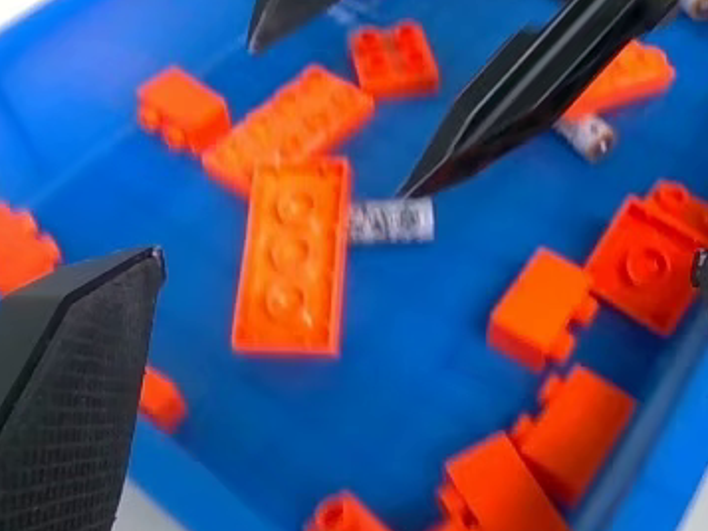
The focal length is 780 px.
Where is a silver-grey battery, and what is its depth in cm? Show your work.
Location: (401, 218)
Endpoints: (349, 223), (432, 220)
Size in the image = √((432 - 349)² + (223 - 220)²) = 83 px
Physical size ≈ 2.6 cm
Distance = focal length × physical size / size in the image = 780 × 2.6 / 83 = 24.4 cm
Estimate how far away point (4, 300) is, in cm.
7.7
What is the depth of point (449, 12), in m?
0.33
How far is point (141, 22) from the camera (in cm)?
27.4
